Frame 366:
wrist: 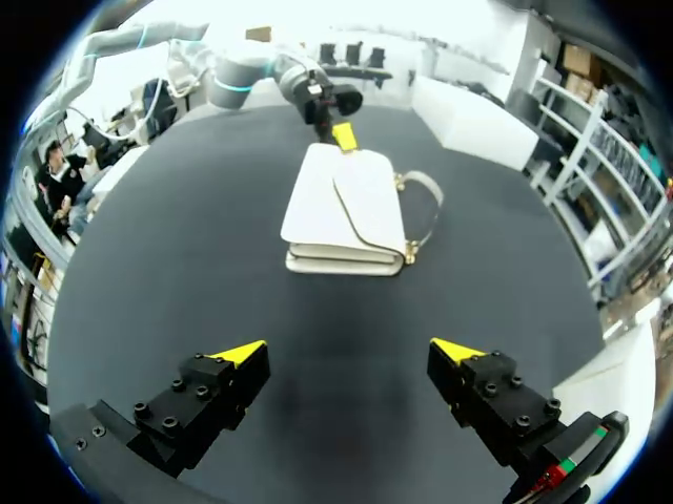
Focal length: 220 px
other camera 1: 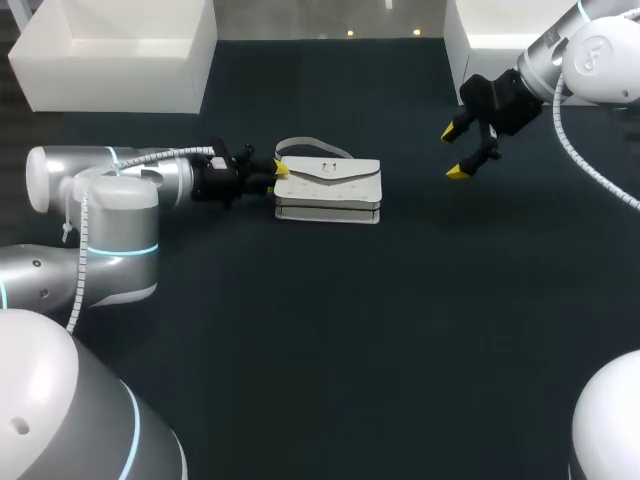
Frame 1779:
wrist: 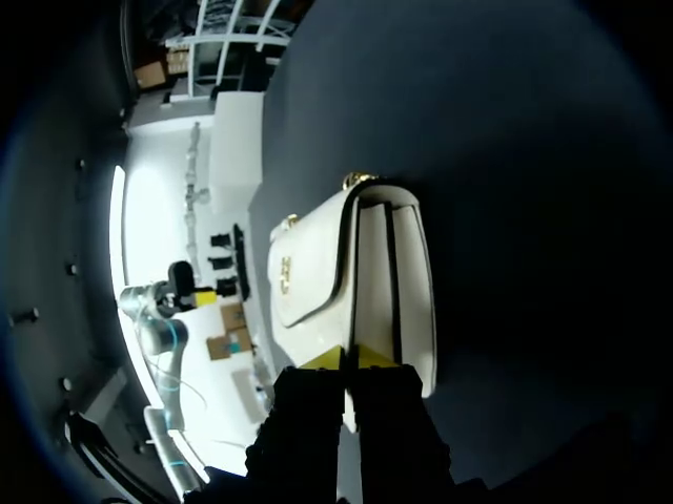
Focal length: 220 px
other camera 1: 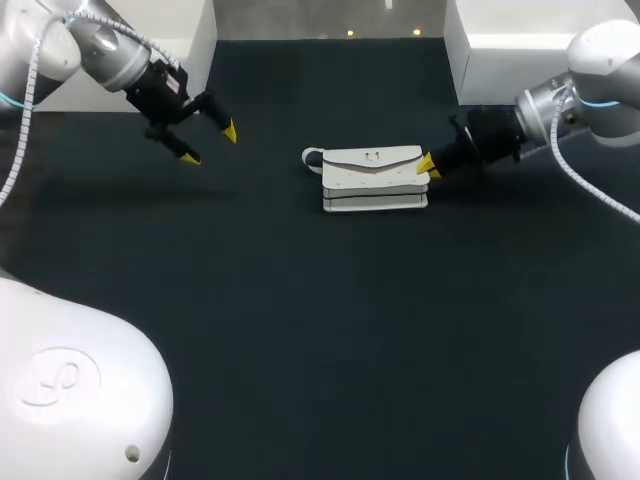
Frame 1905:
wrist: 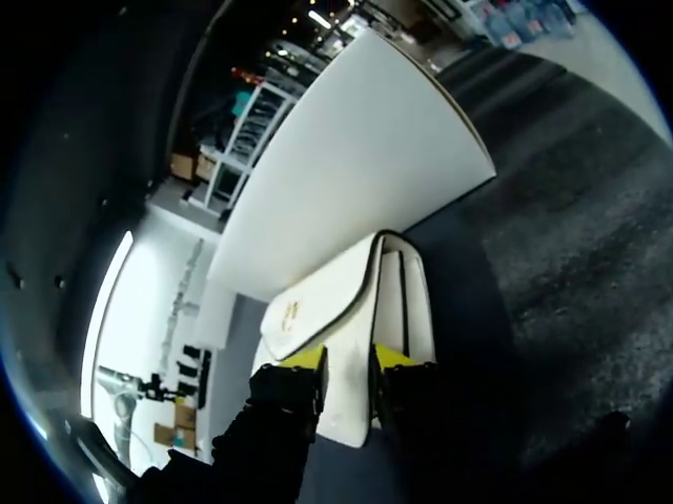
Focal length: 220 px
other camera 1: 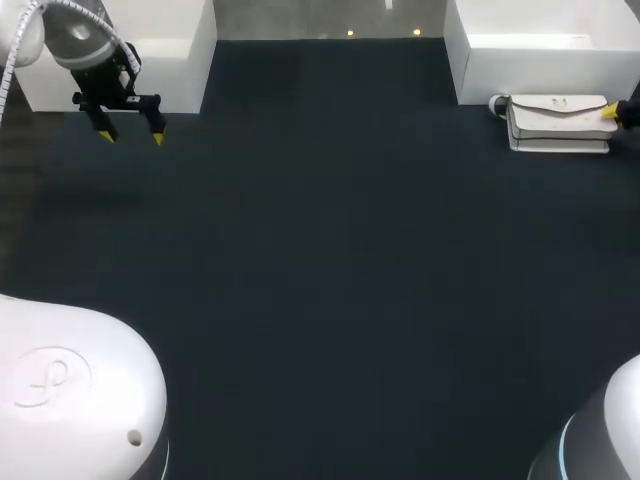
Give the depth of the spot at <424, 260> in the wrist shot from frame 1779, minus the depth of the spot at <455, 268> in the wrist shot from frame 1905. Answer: -0.023 m
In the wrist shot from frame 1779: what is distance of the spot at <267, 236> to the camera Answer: 0.509 m
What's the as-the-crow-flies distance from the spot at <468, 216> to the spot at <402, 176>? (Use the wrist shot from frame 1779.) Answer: 0.056 m
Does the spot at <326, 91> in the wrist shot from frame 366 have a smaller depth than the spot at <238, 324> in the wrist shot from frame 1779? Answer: yep
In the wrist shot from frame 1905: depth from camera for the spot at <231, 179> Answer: 3.098 m
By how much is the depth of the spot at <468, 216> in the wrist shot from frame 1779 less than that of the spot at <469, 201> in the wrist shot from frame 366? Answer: 0.264 m
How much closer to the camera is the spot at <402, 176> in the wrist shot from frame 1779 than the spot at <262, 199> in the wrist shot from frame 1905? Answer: 0.039 m
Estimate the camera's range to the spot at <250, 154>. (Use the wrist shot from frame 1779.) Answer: 0.501 m
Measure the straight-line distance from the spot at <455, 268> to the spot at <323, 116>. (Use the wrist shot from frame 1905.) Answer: 0.138 m
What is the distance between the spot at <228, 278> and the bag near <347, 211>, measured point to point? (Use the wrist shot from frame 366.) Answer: 0.162 m
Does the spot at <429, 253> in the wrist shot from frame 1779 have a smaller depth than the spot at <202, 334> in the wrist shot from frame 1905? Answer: yep
